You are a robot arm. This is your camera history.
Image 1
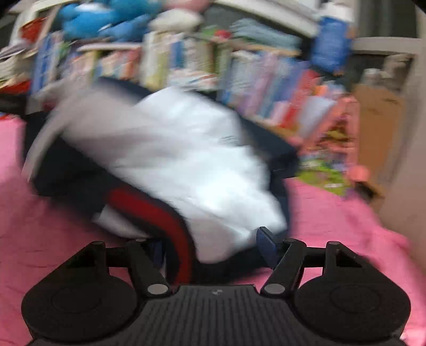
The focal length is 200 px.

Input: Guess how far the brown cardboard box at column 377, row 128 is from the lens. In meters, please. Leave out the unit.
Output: 0.394
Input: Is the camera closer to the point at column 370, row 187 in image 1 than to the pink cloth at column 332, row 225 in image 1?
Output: No.
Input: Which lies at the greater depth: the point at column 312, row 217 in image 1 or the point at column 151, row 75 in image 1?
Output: point at column 151, row 75 in image 1
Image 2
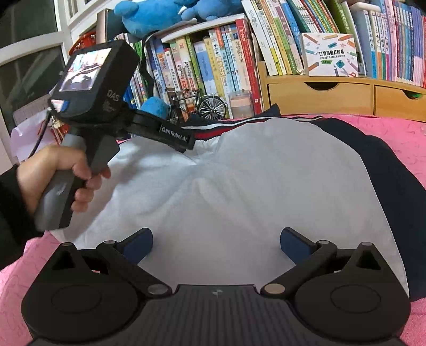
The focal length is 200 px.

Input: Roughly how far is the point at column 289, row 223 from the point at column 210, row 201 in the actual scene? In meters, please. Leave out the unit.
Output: 0.070
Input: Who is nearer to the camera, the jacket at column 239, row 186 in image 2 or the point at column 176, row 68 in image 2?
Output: jacket at column 239, row 186 in image 2
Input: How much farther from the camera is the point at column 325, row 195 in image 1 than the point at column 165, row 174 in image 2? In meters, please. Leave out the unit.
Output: 0.199
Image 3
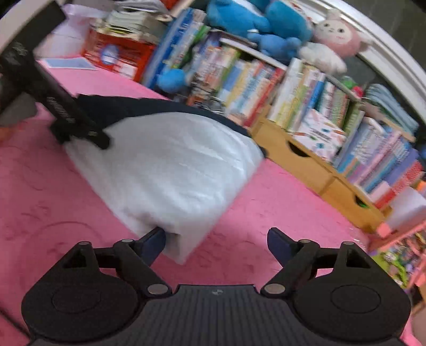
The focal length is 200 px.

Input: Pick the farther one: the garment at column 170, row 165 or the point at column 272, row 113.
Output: point at column 272, row 113
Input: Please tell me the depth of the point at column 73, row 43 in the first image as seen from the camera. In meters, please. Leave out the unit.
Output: 0.356
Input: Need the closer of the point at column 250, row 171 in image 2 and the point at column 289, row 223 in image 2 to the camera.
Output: point at column 289, row 223 in image 2
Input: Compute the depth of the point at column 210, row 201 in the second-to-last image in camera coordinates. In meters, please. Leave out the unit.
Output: 0.176
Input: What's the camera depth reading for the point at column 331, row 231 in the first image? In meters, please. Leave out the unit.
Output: 0.288
